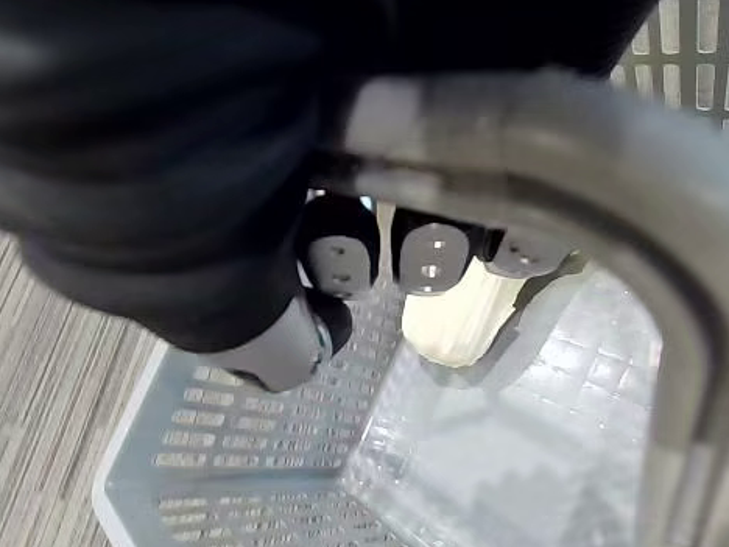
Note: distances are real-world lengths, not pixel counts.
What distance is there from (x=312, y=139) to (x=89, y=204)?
0.093ft

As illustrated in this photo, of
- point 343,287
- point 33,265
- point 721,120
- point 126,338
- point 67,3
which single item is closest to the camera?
point 67,3

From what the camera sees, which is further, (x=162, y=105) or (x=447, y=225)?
(x=447, y=225)

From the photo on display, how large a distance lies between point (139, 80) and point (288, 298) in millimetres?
48

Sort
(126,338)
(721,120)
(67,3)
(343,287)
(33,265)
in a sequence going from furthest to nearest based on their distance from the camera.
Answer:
(126,338), (721,120), (343,287), (33,265), (67,3)

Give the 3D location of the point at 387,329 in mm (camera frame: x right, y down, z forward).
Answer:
(18, 45, 371)

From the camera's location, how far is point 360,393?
13.80 inches

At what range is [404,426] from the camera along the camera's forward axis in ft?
1.293

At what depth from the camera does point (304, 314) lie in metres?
0.098

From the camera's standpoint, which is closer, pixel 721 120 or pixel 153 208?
pixel 153 208

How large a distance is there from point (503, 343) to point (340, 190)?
1.027 ft

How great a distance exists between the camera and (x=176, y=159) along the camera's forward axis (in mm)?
50

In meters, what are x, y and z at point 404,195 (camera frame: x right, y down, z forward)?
(0.006, -0.011, 0.069)

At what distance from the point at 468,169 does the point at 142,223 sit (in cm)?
4.0

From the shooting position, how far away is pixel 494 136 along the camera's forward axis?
5.6 centimetres

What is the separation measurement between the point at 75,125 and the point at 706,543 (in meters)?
0.102

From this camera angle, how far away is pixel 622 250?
0.054 meters

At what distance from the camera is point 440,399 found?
366 millimetres

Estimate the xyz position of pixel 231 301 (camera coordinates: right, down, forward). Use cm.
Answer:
(-2.1, 0.4, 7.2)

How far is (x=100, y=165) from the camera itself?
0.158ft

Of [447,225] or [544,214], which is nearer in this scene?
[544,214]

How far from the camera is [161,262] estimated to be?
61 millimetres
